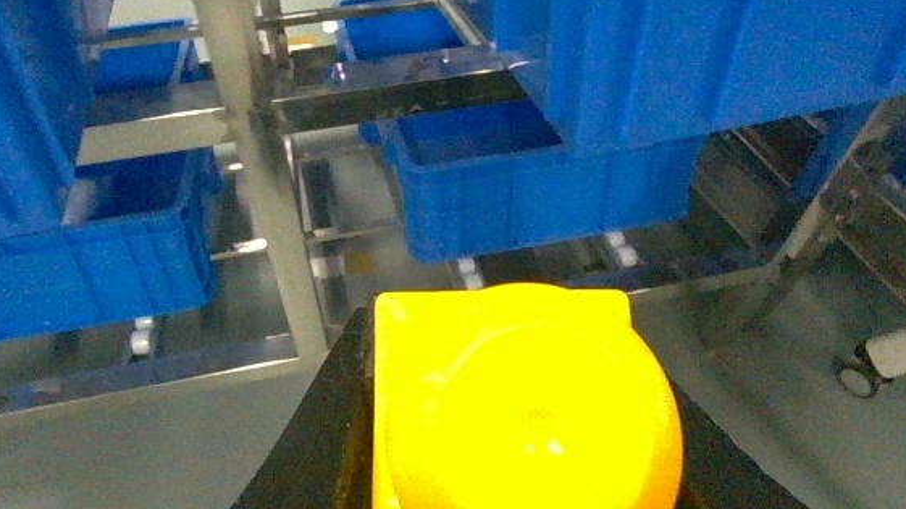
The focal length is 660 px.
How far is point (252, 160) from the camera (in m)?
0.554
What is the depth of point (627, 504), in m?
0.058
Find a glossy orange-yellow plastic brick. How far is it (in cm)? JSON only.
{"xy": [527, 440], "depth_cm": 6.2}
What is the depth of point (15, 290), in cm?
76.9
